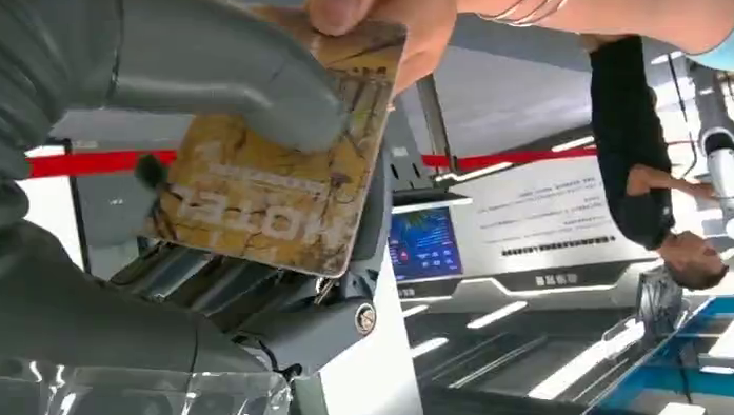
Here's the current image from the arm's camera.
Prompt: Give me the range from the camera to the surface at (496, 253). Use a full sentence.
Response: Seen from the camera, the surface at (496, 253) lies at a depth of 773.5 centimetres.

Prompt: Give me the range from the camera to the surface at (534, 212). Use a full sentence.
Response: Seen from the camera, the surface at (534, 212) lies at a depth of 710.5 centimetres.

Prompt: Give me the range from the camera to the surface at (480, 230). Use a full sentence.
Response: Seen from the camera, the surface at (480, 230) lies at a depth of 792.0 centimetres.

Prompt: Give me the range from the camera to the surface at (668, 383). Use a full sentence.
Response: Seen from the camera, the surface at (668, 383) lies at a depth of 385.9 centimetres.

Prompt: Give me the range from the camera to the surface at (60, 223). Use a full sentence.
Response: Seen from the camera, the surface at (60, 223) lies at a depth of 283.5 centimetres.

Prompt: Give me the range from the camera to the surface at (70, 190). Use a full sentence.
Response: Seen from the camera, the surface at (70, 190) lies at a depth of 288.8 centimetres.

